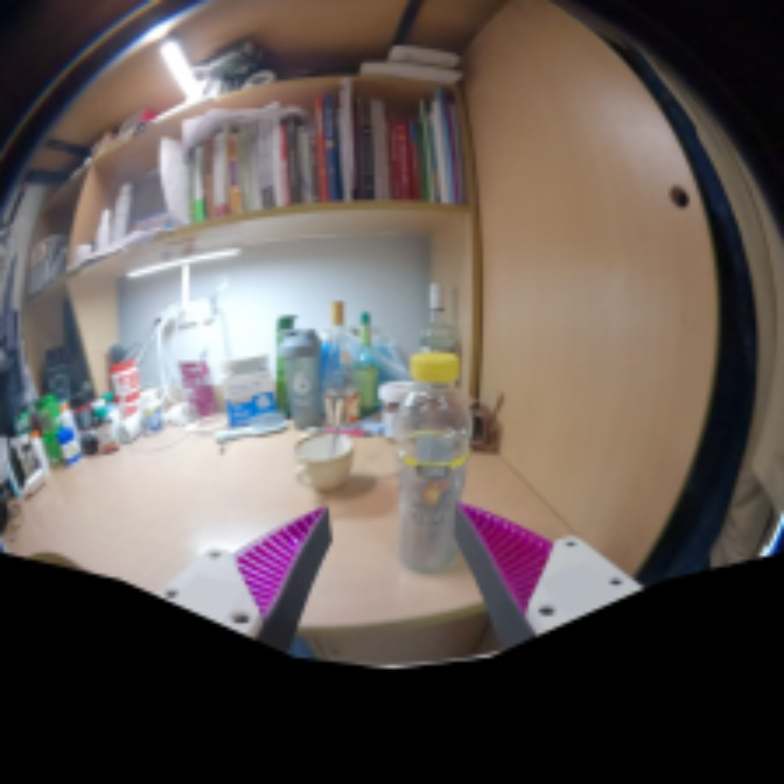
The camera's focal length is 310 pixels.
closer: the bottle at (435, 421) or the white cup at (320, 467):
the bottle
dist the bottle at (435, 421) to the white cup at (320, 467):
234 mm
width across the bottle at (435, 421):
55 mm
